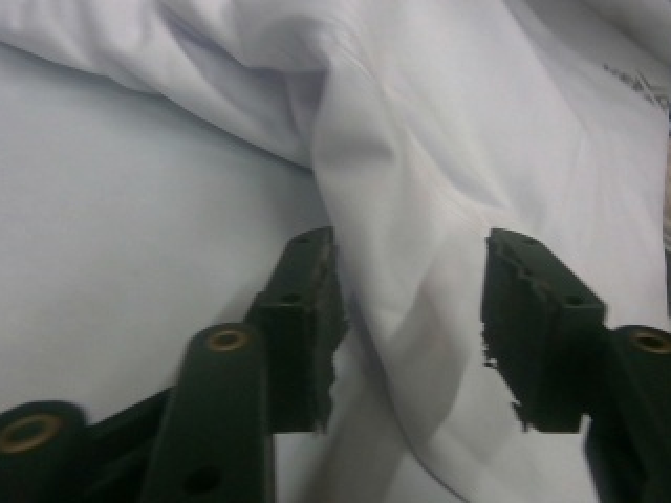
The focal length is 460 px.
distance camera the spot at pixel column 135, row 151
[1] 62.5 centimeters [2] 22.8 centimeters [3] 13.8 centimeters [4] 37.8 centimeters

[3] 13.8 centimeters

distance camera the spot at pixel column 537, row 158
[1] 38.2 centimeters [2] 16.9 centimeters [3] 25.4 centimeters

[2] 16.9 centimeters

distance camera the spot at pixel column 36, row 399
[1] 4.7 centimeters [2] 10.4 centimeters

[2] 10.4 centimeters

